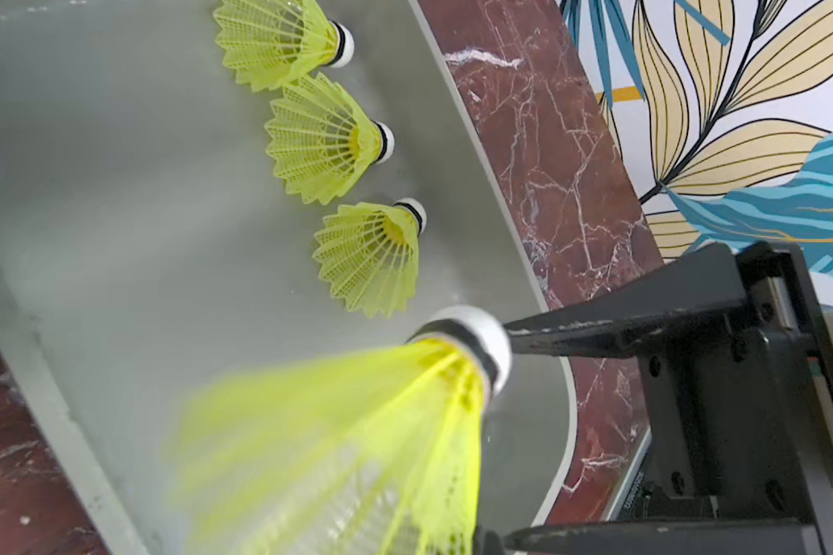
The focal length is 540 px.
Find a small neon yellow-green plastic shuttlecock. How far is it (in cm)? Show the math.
Position in the image: (369, 237)
Edge pixels: (316, 247), (418, 261)
Size in the image = √((418 − 316)² + (261 − 247)²) = 103 px
Physical size ≈ 6.1 cm
Distance from the camera = focal length × physical size / size in the image = 540 × 6.1 / 103 = 32.0 cm
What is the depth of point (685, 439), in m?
0.19
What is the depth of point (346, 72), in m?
0.36
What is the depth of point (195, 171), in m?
0.28
